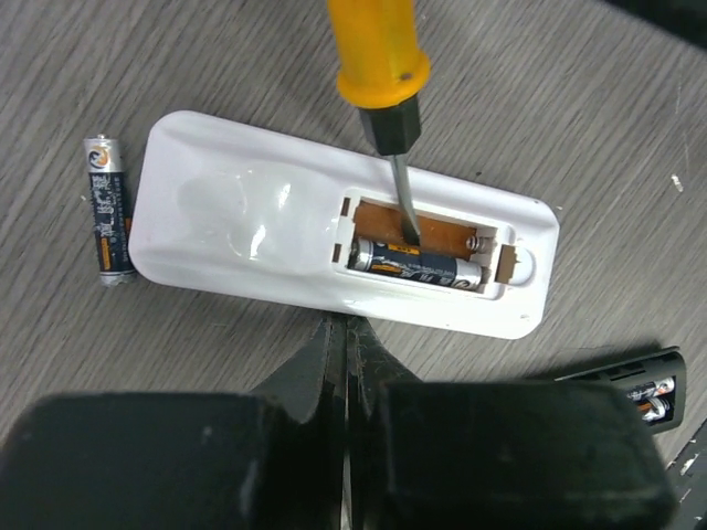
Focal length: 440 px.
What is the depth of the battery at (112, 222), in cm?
12.4
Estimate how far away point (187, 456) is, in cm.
3.1
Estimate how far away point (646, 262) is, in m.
0.178
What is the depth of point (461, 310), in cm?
14.4
